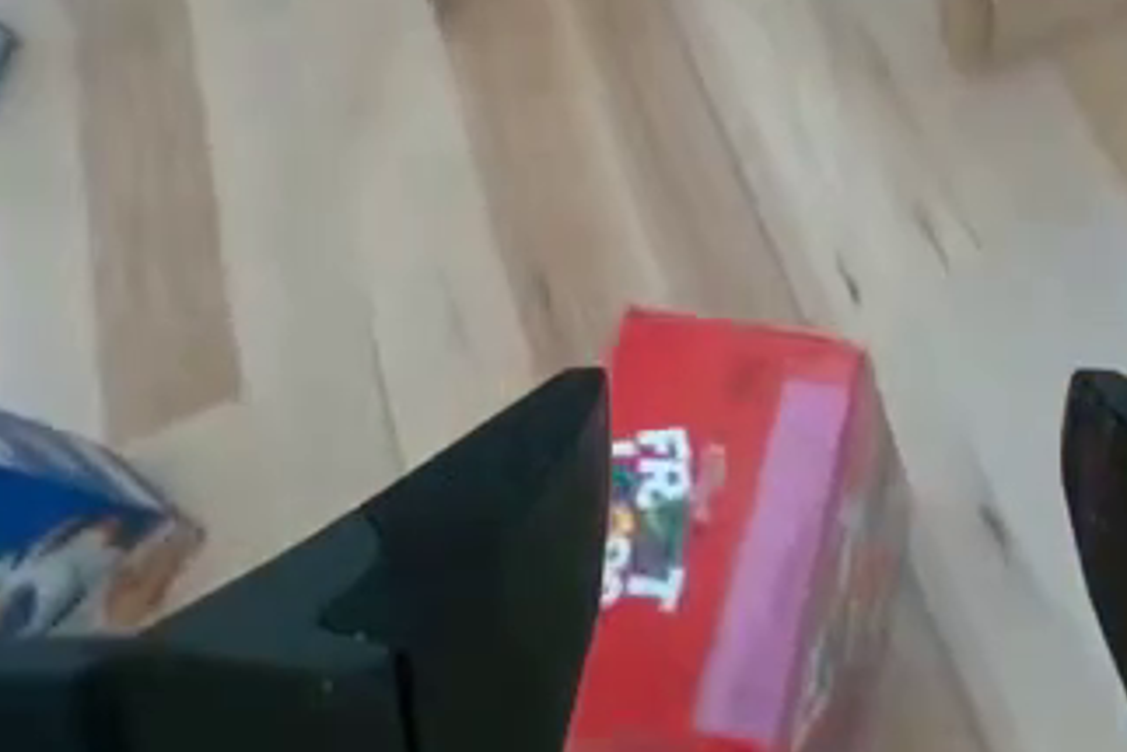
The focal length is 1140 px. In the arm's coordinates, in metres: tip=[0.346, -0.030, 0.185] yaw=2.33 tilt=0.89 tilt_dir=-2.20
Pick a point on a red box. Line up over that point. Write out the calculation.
Red box: pixel (761, 512)
Where the gripper would land: (950, 694)
Error right in the picture ≈ -0.023 m
Error up in the picture ≈ 0.015 m
Picture right, in the arm's axes = (cos(yaw), sin(yaw)) = (cos(2.33), sin(2.33)) = (-0.688, 0.725)
Picture up, in the arm's axes = (-sin(yaw), cos(yaw)) = (-0.725, -0.688)
Move = error right × picture right + error up × picture up = -0.023 × (-0.688, 0.725) + 0.015 × (-0.725, -0.688) = (0.005, -0.027) m
Goal = tip + move = (0.346, -0.030) + (0.005, -0.027) = (0.351, -0.057) m
Distance to move = √(0.005² + (-0.027)²) = 0.027 m
Lined up before the move (within 0.02 m)? 0.027 ≥ 0.02, so no
